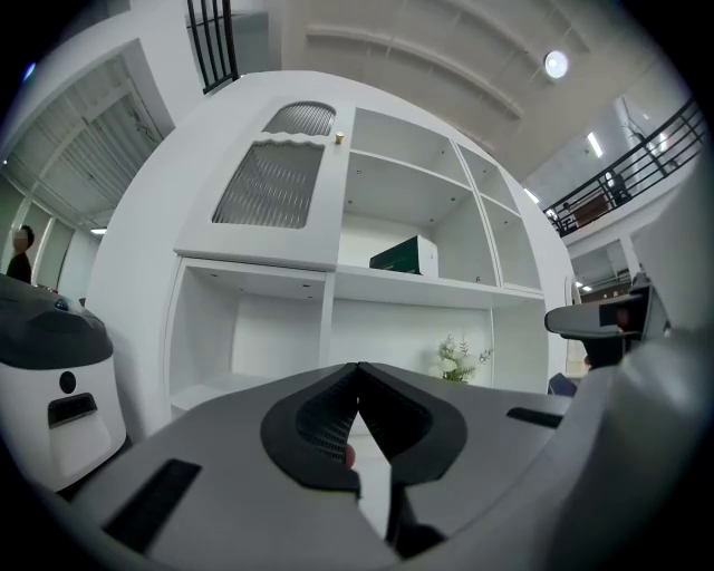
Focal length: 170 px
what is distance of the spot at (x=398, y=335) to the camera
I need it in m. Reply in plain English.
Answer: From the lens, the spot at (x=398, y=335) is about 0.503 metres away.
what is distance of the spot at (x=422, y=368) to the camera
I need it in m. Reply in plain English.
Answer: From the lens, the spot at (x=422, y=368) is about 0.491 metres away.
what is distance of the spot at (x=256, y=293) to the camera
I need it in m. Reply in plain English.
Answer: From the lens, the spot at (x=256, y=293) is about 0.432 metres away.
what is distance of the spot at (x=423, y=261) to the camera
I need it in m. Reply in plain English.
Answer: From the lens, the spot at (x=423, y=261) is about 0.308 metres away.
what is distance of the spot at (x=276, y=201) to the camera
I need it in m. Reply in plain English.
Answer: From the lens, the spot at (x=276, y=201) is about 0.267 metres away.
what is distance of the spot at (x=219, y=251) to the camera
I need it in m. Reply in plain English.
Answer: From the lens, the spot at (x=219, y=251) is about 0.218 metres away.
